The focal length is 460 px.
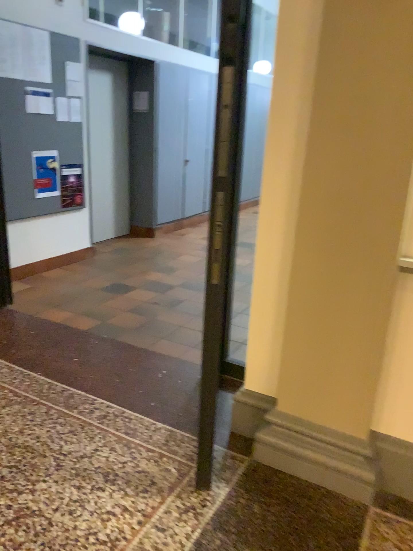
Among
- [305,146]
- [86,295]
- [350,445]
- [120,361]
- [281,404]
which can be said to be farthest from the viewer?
[86,295]

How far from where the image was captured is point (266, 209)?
1.92 meters

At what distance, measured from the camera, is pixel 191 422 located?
2.26 meters

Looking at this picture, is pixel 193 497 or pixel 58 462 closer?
pixel 193 497

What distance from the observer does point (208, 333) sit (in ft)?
8.72

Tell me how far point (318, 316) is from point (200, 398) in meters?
0.87

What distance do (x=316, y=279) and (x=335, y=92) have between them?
0.70m

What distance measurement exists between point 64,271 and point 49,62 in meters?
1.91

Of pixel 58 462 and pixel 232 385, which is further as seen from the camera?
pixel 232 385

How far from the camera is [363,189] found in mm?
1647

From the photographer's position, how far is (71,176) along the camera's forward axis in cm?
464

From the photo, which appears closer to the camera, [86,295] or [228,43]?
[228,43]

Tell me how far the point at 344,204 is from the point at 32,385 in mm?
1900

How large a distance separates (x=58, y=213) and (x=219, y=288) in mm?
2667

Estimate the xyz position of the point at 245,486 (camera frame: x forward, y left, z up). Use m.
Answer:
(1.88, -0.16, -0.89)

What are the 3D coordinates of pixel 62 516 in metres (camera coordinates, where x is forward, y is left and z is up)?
(1.69, 0.53, -0.91)

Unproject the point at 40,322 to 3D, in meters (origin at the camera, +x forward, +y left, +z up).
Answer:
(3.31, 1.19, -0.39)

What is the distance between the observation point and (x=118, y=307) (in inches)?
143

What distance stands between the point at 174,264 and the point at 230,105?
324cm

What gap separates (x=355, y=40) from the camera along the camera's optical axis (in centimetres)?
154

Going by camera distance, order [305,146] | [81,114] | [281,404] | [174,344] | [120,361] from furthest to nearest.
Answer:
[81,114] → [174,344] → [120,361] → [281,404] → [305,146]

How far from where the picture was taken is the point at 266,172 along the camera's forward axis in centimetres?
189

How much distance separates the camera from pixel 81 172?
15.6 feet
